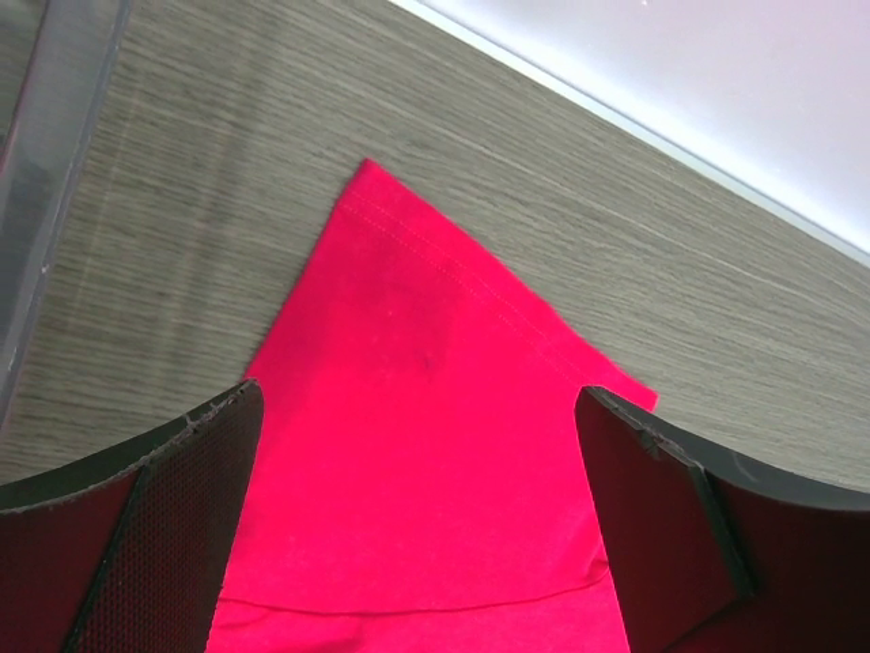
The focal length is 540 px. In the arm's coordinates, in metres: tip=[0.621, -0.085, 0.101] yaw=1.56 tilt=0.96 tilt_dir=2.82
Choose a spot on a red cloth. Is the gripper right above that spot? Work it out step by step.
Red cloth: pixel (418, 517)
Spot straight below the gripper: (351, 376)
Gap right in the image ≈ 0.031 m
Gap up in the image ≈ -0.063 m
Image right, in the arm's axes = (cos(yaw), sin(yaw)) = (cos(1.56), sin(1.56)) = (0.011, 1.000)
Image up, in the arm's axes = (-sin(yaw), cos(yaw)) = (-1.000, 0.011)
Move = gap right · image right + gap up · image up = 0.031 · (0.011, 1.000) + (-0.063) · (-1.000, 0.011) = (0.063, 0.030) m
New position = tip + move = (0.621, -0.085) + (0.063, 0.030) = (0.684, -0.055) m
Distance to move = √(0.063² + 0.030²) = 0.070 m
Lined up (within 0.02 m)? 0.070 ≥ 0.02, so no
